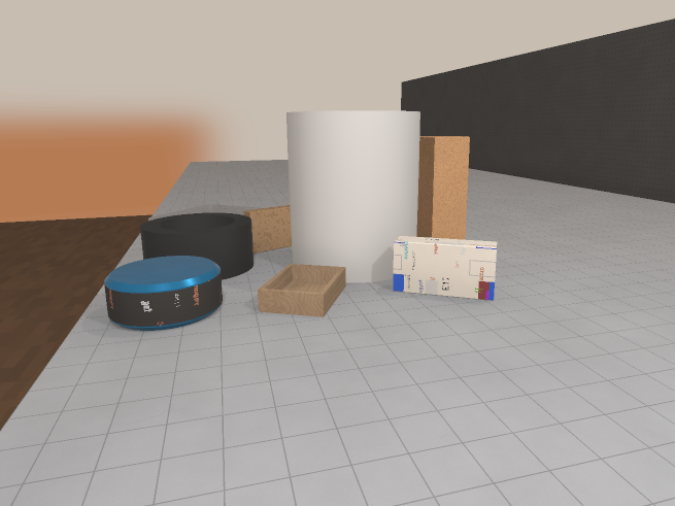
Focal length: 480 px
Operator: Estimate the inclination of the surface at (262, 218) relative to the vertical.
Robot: 0 degrees
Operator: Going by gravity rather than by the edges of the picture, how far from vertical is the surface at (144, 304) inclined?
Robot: 0 degrees
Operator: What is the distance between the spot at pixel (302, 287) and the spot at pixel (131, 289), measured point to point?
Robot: 14 cm
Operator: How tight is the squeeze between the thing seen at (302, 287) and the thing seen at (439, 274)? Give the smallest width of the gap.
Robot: 4 cm
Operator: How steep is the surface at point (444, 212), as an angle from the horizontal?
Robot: 90 degrees
